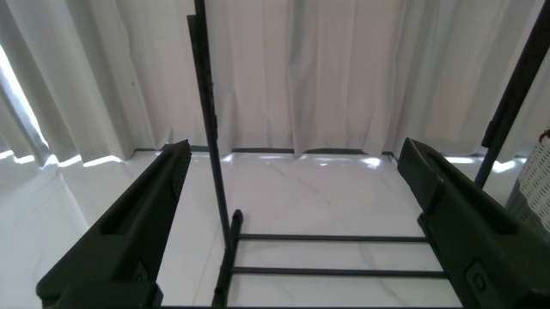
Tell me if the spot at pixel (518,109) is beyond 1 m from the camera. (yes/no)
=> no
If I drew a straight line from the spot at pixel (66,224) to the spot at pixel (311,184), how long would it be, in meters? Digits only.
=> 1.03
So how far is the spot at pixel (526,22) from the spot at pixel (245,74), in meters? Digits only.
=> 1.20
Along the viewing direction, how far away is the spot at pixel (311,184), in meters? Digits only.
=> 1.30
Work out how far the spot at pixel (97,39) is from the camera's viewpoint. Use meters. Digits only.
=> 1.24
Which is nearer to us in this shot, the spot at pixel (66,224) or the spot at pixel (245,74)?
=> spot at pixel (66,224)
